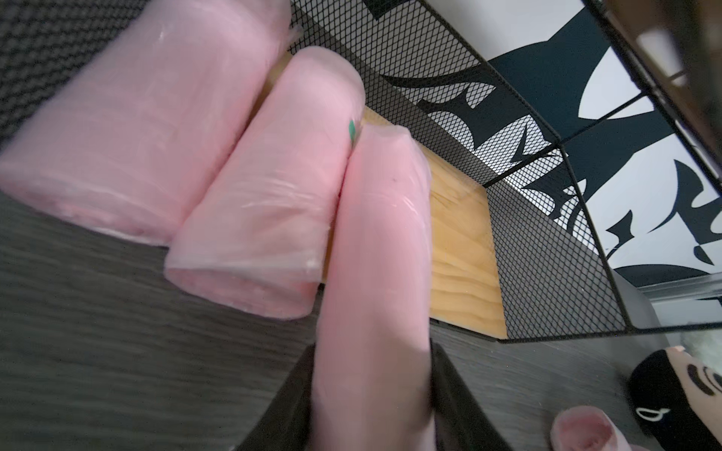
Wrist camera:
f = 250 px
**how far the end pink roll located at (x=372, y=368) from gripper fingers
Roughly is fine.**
3 cm

